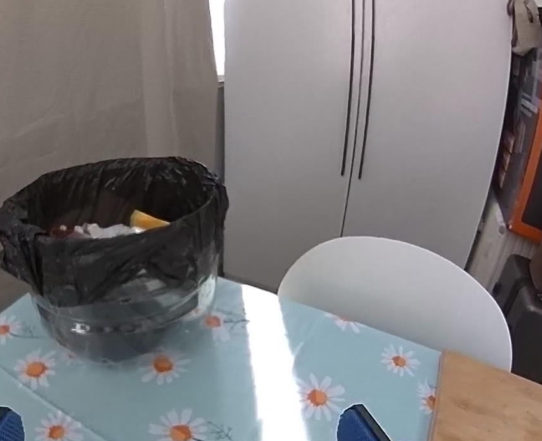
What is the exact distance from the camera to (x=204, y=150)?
4.607 feet

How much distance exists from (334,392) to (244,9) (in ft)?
4.21

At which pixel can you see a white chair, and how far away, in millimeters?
(392, 292), 577 millimeters

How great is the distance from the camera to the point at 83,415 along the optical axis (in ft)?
1.12

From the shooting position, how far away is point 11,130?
2.090ft

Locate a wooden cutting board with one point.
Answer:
[507, 425]

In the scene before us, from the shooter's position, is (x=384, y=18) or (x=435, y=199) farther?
(x=435, y=199)

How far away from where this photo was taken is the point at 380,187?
136.5 centimetres

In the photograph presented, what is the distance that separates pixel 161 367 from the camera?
1.371 ft

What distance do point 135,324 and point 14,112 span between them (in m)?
0.56

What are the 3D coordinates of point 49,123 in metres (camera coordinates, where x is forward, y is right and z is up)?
(0.727, -0.453, 0.228)

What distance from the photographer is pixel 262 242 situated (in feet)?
5.41

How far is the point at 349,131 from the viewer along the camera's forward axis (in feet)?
4.36

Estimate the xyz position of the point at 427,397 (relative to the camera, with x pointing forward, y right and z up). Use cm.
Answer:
(41.6, 20.2, -19.8)

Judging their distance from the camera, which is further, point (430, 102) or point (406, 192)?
point (406, 192)

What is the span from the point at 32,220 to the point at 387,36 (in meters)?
1.17

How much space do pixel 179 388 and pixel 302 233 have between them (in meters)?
1.19

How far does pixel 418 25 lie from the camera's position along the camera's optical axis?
3.590 feet

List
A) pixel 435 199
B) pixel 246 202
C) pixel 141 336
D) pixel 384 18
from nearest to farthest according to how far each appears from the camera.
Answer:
pixel 141 336
pixel 384 18
pixel 435 199
pixel 246 202
